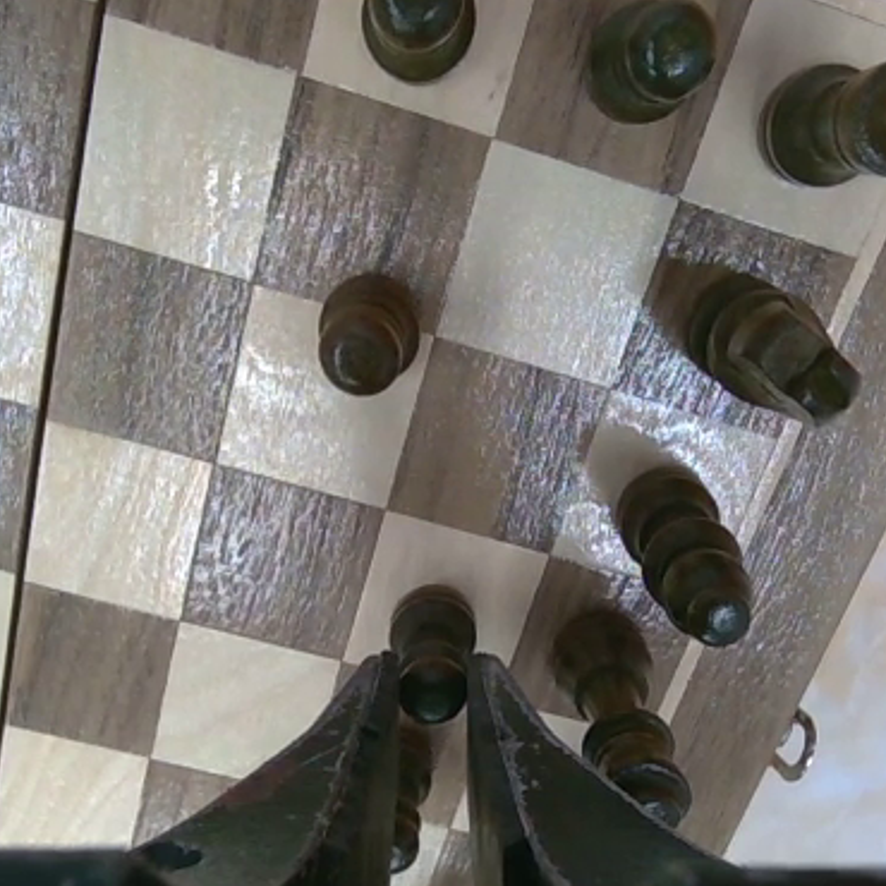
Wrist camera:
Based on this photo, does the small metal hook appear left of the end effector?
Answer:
no
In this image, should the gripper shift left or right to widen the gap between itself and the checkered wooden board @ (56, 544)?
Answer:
right
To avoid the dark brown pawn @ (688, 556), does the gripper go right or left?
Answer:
left
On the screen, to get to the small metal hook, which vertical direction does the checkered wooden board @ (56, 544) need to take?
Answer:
down
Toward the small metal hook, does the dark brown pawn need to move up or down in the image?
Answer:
down
